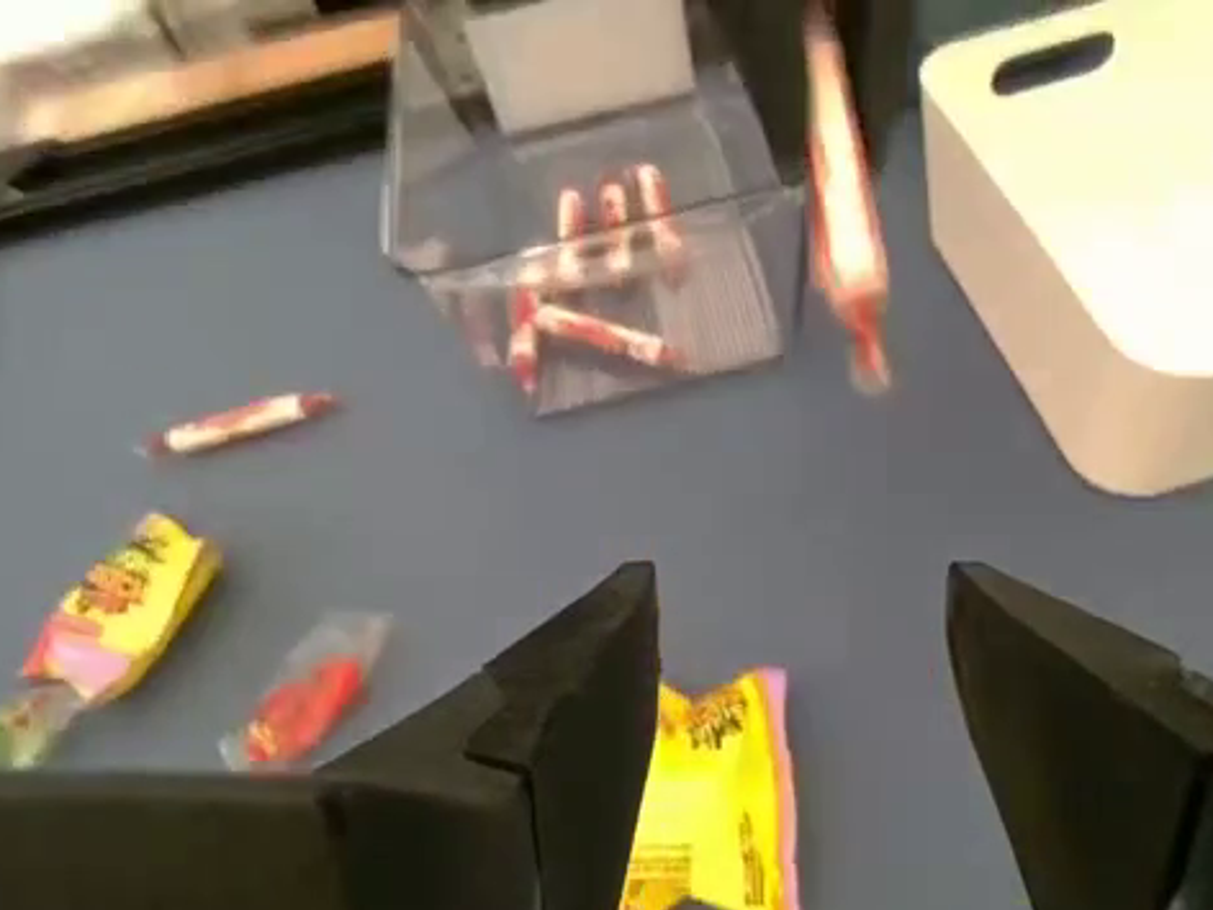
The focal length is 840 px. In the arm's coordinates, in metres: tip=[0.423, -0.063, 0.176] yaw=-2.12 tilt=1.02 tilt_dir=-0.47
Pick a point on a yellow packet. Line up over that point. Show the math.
Yellow packet: pixel (700, 798)
Spot straight below the gripper: (844, 897)
Gap right in the picture ≈ -0.040 m
Gap up in the picture ≈ 0.023 m
Picture right, in the arm's axes = (cos(yaw), sin(yaw)) = (cos(-2.12), sin(-2.12)) = (-0.522, -0.853)
Picture up, in the arm's axes = (-sin(yaw), cos(yaw)) = (0.853, -0.522)
Move = gap right × picture right + gap up × picture up = -0.040 × (-0.522, -0.853) + 0.023 × (0.853, -0.522) = (0.040, 0.022) m
Target = tip + move = (0.423, -0.063) + (0.040, 0.022) = (0.463, -0.041) m
Distance to move = √(0.040² + 0.022²) = 0.046 m
Lined up before moving (within 0.02 m)? 0.046 ≥ 0.02, so no
